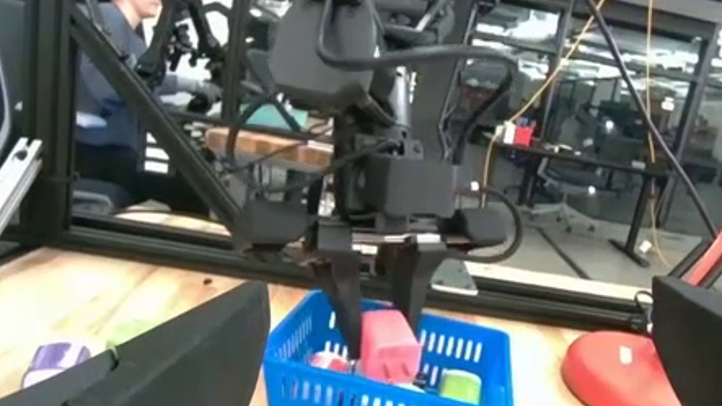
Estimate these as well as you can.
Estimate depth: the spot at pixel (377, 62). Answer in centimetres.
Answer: 29.7 centimetres from the camera.
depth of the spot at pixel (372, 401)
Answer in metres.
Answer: It's about 0.300 metres away.
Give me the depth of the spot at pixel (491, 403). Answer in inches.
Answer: Approximately 13.0 inches.
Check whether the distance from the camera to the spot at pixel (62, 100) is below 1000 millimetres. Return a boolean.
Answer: true
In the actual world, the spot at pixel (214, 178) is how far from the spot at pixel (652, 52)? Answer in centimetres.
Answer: 453.5 centimetres
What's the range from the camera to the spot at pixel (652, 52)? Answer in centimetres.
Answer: The depth is 410.9 centimetres.
